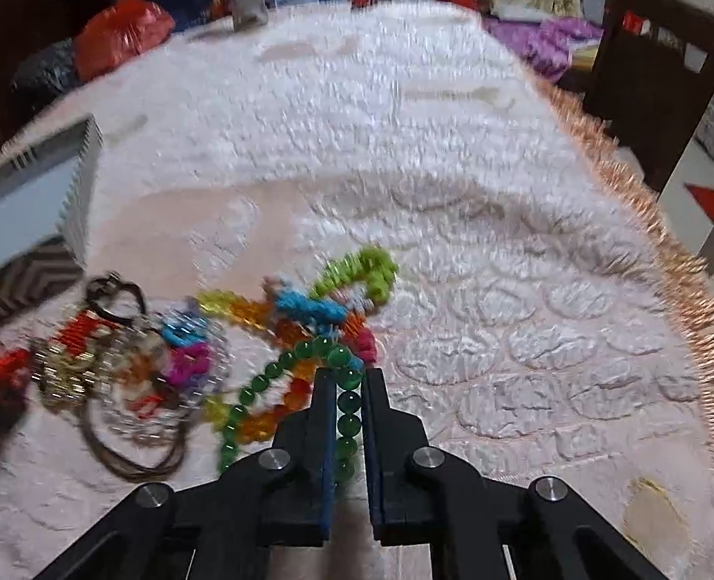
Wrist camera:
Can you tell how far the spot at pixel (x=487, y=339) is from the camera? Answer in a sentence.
The camera depth at the spot at pixel (x=487, y=339) is 165 millimetres.
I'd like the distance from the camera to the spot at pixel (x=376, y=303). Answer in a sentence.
The depth of the spot at pixel (x=376, y=303) is 180 millimetres.
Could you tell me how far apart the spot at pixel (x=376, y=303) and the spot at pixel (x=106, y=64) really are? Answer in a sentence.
The straight-line distance between the spot at pixel (x=376, y=303) and the spot at pixel (x=106, y=64) is 788 millimetres.
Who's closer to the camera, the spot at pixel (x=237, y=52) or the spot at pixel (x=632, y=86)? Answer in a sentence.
Between the spot at pixel (x=237, y=52) and the spot at pixel (x=632, y=86), the one that comes first in depth is the spot at pixel (x=237, y=52).
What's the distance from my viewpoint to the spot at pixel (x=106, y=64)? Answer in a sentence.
From the look of it, the spot at pixel (x=106, y=64) is 578 millimetres from the camera.
